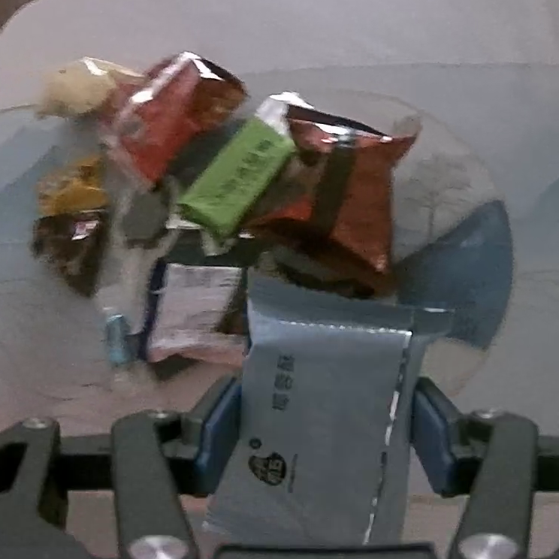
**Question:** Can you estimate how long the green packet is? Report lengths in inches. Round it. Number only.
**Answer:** 3

